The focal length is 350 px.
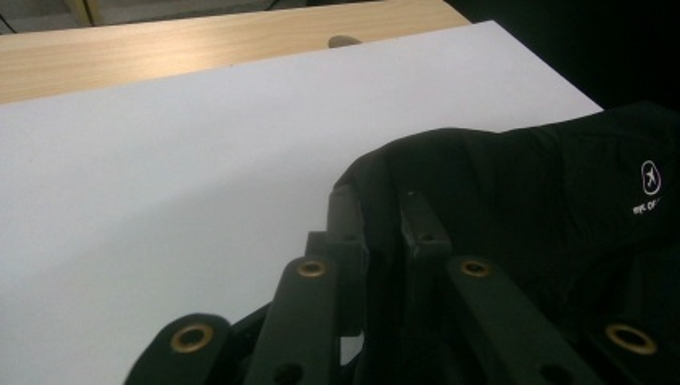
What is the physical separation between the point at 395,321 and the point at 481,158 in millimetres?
125

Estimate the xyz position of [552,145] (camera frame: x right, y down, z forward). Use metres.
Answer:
(0.129, -0.029, 0.210)

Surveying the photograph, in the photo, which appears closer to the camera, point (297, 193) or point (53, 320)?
point (53, 320)

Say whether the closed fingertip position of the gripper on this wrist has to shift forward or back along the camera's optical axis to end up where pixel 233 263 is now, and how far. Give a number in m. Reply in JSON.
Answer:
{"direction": "forward", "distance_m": 0.086}

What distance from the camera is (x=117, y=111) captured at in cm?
23.6

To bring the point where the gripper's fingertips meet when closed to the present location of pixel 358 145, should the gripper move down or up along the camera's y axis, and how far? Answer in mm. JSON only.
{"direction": "up", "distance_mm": 46}

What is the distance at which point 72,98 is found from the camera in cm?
23.1

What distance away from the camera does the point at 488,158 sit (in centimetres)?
18.6

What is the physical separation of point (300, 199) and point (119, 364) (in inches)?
5.18

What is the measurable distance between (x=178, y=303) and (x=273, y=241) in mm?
62

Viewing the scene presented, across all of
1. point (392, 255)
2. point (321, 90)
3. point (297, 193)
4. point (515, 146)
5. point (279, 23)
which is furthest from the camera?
point (279, 23)

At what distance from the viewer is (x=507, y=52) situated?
46.0 cm

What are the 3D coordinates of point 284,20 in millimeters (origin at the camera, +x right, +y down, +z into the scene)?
(-61, -188, 378)

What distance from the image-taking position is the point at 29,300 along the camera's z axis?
16.2 cm

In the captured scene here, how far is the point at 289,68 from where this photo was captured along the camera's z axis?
1.026 ft

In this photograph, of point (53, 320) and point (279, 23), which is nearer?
point (53, 320)

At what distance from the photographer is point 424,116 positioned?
0.328 m

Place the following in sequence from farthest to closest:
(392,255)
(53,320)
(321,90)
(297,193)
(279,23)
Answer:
(279,23)
(321,90)
(297,193)
(53,320)
(392,255)

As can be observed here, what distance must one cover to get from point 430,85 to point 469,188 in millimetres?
217

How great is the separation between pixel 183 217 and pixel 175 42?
190 millimetres

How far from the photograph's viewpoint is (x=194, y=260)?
195 mm

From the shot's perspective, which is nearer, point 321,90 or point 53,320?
point 53,320

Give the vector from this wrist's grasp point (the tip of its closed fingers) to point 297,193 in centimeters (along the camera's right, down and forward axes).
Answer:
(-3.9, -0.7, 12.6)

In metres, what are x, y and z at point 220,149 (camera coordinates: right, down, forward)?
(-0.083, -0.030, 0.242)

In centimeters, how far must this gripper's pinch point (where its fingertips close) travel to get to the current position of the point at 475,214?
8.2

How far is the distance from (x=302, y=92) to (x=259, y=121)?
0.054 metres

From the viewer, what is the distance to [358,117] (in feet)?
0.988
